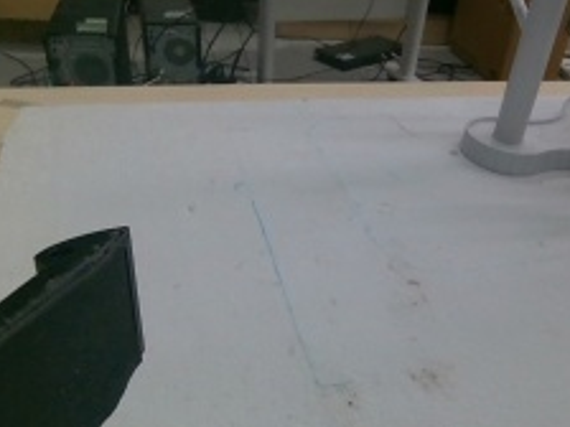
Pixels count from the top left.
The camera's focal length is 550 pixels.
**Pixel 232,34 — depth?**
254 centimetres

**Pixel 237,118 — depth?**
39 centimetres

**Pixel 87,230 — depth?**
28 centimetres

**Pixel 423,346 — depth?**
22 centimetres

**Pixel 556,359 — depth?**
22 centimetres

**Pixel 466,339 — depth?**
22 centimetres

